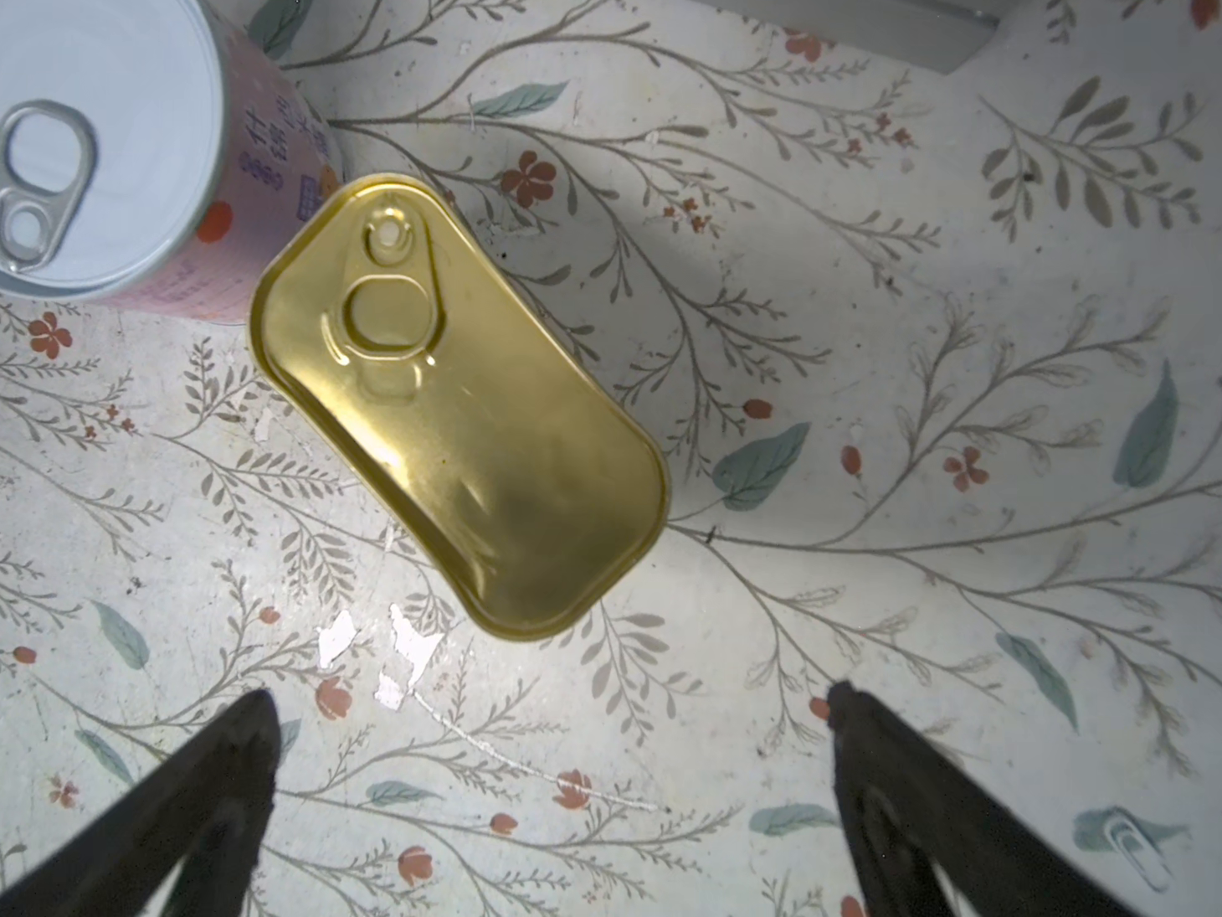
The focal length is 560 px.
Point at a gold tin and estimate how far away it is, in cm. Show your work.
Location: (396, 339)
Edges: (303, 229), (610, 585)
Size in pixels = sqrt((610 - 303)^2 + (585 - 229)^2) = 470 px
Real size ≈ 10.1 cm
Distance = focal length * real size / size in pixels = 560 * 10.1 / 470 = 12.0 cm
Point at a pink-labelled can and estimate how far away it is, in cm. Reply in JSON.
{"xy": [111, 157], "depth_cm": 11.8}
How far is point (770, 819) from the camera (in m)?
0.174
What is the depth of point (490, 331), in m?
0.125
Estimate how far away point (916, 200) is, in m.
0.164
